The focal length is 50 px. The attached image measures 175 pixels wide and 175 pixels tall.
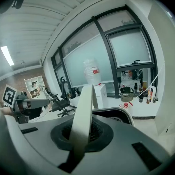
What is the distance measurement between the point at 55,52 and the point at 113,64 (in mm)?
2731

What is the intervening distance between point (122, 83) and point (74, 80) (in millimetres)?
1598

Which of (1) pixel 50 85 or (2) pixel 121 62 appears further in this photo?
(1) pixel 50 85

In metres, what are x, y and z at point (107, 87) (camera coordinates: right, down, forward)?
(0.550, -0.016, 1.402)

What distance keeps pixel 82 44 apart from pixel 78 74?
98.5cm

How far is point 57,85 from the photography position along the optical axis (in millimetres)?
2608

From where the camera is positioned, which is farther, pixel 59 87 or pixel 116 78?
pixel 59 87

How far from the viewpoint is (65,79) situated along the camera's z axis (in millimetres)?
2225

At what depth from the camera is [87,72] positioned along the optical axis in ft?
2.601

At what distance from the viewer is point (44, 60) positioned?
2.310 m

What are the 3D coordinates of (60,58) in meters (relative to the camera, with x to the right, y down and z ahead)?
(-1.141, -1.250, 1.866)

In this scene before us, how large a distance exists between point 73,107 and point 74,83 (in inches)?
37.87

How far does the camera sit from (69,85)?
2.120m

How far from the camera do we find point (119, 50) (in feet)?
2.904

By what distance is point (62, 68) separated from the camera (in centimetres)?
213.2

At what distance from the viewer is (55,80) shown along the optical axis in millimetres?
2529

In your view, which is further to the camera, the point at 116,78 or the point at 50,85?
the point at 50,85

